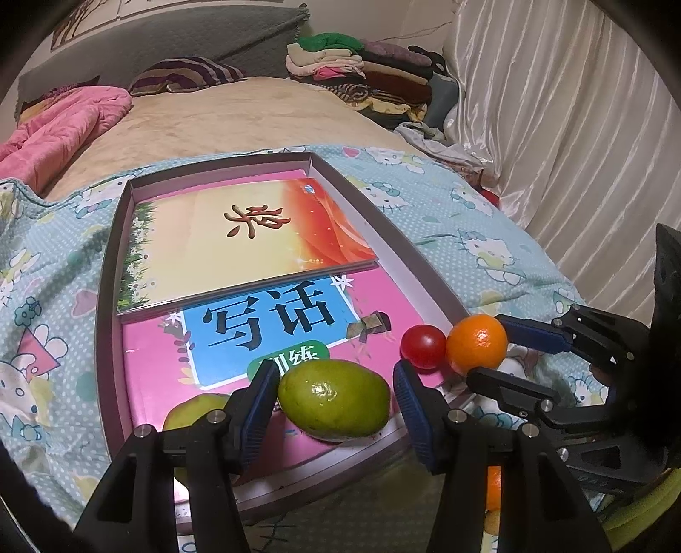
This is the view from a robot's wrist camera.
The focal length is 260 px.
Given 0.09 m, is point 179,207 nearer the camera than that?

Nope.

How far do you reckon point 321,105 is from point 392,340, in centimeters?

79.0 cm.

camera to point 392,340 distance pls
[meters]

0.175 m.

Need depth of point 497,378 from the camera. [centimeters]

11.1 cm.

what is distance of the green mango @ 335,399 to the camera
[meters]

0.096 m.

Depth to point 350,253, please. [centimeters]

20.8 cm.

